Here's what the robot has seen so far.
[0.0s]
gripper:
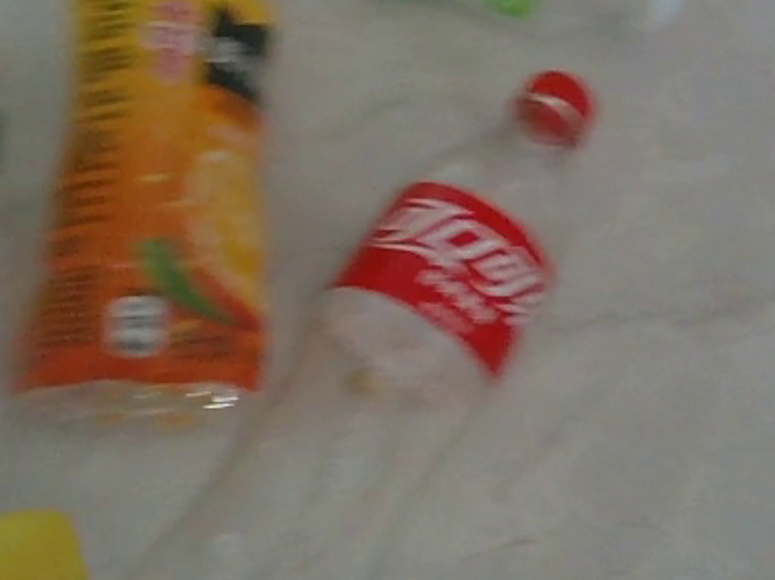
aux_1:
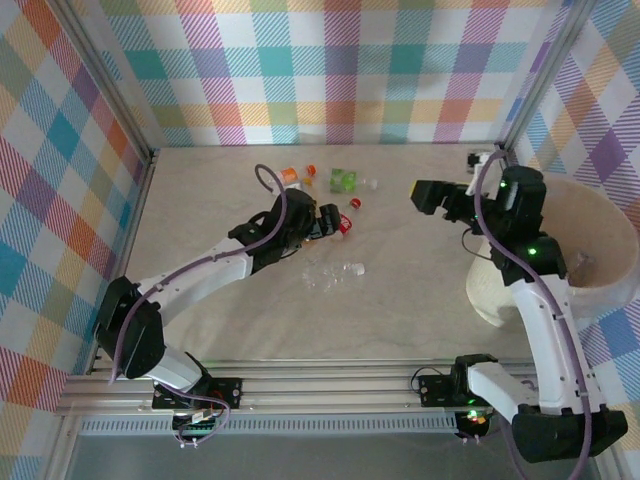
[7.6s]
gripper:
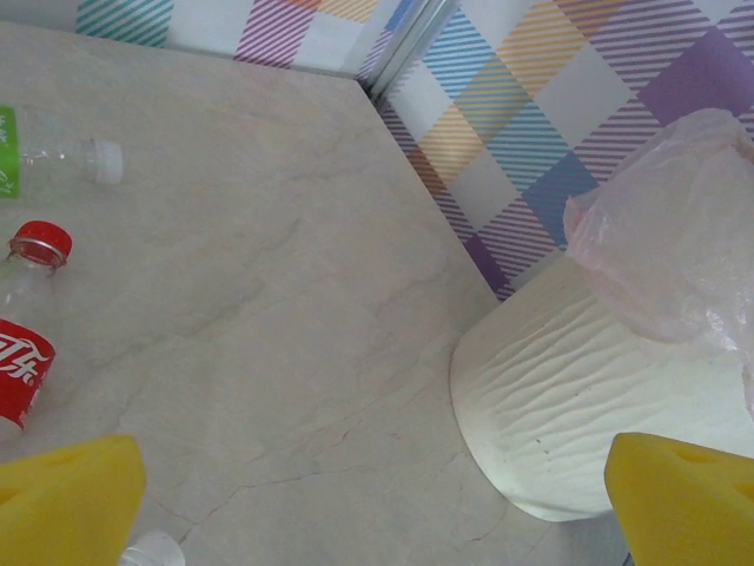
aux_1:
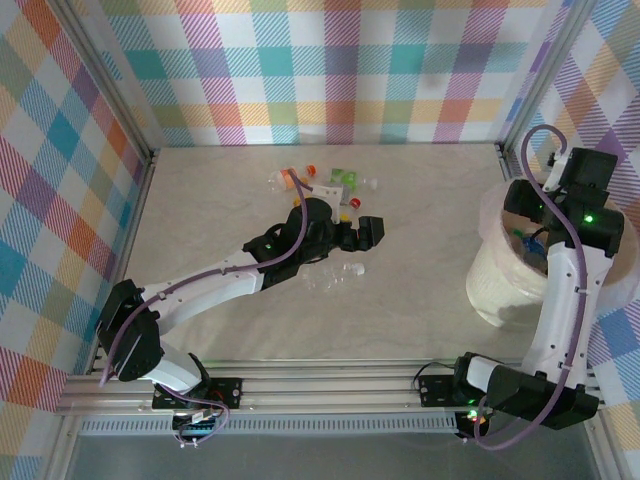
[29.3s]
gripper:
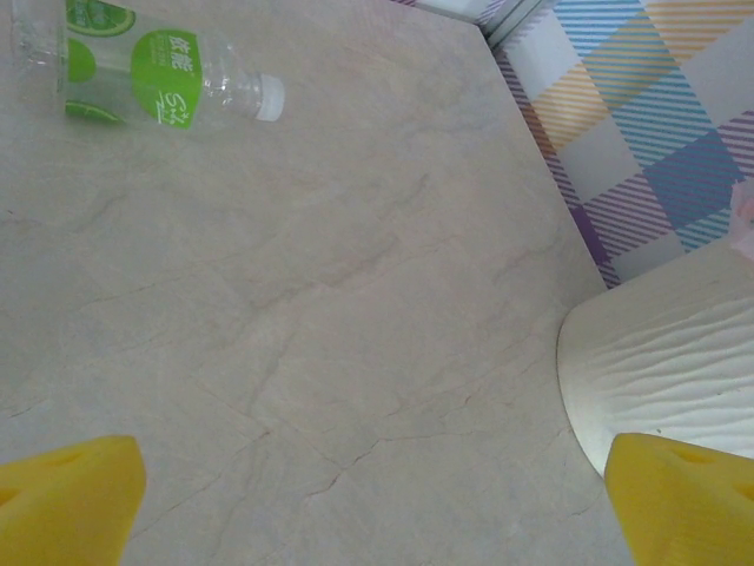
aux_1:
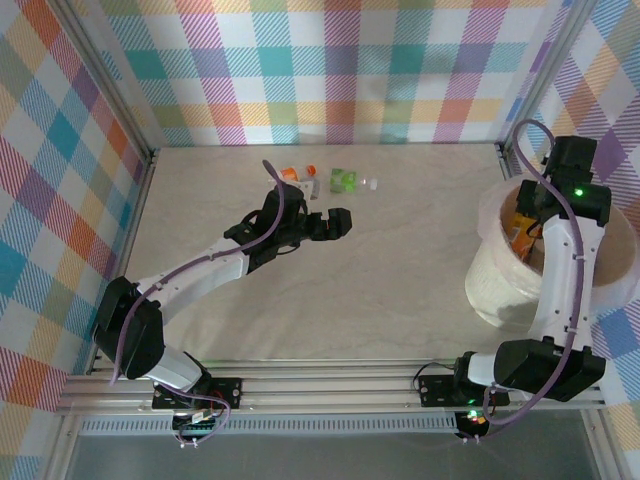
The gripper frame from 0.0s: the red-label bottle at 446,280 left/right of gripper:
Left.
